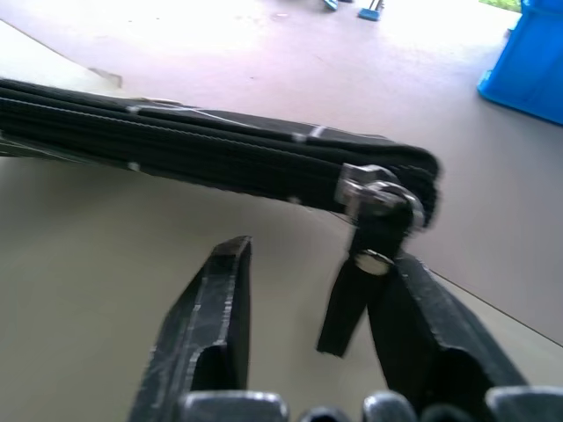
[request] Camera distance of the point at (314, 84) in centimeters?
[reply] The camera sees the point at (314, 84) at a depth of 25.8 cm.
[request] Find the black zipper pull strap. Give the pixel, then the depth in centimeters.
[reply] (366, 263), 7.9 cm
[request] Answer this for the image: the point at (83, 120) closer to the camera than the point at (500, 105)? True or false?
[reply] True.
